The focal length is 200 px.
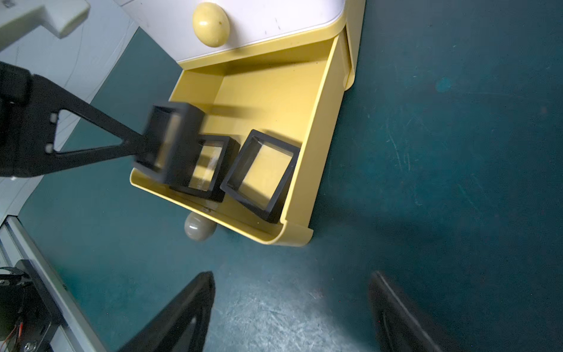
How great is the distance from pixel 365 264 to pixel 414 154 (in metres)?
0.10

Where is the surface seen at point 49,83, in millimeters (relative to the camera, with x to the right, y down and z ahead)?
(-164, -61, 140)

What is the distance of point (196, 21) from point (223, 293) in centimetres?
22.1

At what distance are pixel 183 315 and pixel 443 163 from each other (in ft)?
0.65

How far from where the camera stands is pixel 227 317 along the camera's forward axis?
18.4cm

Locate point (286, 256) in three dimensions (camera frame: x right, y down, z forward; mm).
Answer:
(5, 69, 184)

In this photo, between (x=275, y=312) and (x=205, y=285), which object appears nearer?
(x=205, y=285)

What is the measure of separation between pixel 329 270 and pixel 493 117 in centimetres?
17.6

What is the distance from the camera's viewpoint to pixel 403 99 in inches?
7.61

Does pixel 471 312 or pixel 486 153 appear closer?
pixel 471 312

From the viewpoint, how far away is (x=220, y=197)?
0.23 m

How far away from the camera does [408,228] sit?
0.16 metres

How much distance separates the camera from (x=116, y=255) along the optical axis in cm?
26.9

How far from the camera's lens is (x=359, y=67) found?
22.5 cm

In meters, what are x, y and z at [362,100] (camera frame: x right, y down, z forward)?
(0.085, -0.074, 0.210)

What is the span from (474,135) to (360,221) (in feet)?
0.37

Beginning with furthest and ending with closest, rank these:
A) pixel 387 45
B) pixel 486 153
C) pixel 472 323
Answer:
pixel 387 45
pixel 486 153
pixel 472 323

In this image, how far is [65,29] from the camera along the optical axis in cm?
15.2

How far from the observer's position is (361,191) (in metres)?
0.18

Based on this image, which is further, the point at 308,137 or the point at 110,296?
the point at 110,296

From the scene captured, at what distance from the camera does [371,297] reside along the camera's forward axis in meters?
0.10

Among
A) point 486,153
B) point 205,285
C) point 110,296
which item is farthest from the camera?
point 110,296

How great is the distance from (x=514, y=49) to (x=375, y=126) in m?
0.13
